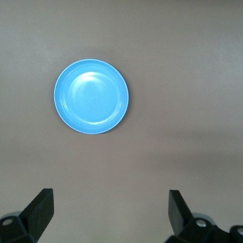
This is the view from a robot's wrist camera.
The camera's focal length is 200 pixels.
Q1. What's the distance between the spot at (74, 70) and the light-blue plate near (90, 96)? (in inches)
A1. Roughly 3.1 inches.

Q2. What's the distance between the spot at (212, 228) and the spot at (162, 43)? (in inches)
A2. Roughly 19.6 inches.

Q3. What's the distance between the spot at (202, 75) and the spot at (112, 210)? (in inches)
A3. Roughly 18.9 inches.

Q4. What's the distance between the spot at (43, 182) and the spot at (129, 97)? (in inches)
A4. Roughly 14.2 inches.

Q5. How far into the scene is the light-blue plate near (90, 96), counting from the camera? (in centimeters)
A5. Roughly 53.9 centimeters.

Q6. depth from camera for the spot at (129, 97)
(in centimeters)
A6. Roughly 54.4 centimeters.

